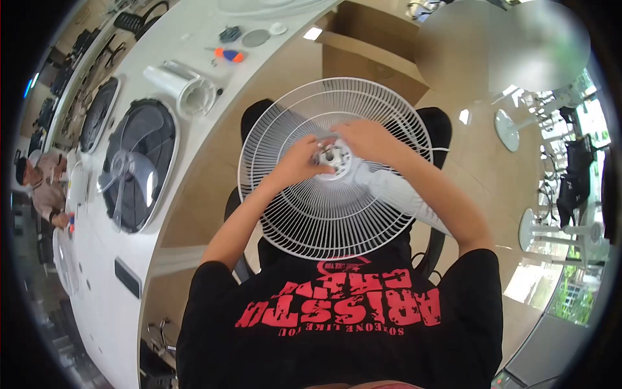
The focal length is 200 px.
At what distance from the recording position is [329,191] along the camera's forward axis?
0.432 metres

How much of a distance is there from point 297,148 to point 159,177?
1.109 feet

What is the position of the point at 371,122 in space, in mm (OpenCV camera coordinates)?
(116, -143, 374)

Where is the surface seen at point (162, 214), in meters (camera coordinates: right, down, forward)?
(-0.373, 0.052, 0.382)

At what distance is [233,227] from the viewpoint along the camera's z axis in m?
0.330

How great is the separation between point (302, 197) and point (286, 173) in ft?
0.275

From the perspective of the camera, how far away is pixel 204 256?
33.6cm

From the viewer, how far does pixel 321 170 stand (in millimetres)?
427

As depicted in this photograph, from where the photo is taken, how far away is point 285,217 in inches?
17.33

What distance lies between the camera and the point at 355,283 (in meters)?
0.289

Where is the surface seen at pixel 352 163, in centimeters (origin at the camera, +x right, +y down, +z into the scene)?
(8.5, -6.8, 43.8)

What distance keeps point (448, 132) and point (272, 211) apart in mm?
521

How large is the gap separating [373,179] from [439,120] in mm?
269

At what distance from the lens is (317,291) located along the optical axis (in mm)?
274

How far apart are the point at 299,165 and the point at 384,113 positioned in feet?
0.828

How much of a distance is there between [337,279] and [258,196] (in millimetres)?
205

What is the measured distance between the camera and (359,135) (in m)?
0.361

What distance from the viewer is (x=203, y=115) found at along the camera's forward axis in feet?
1.336
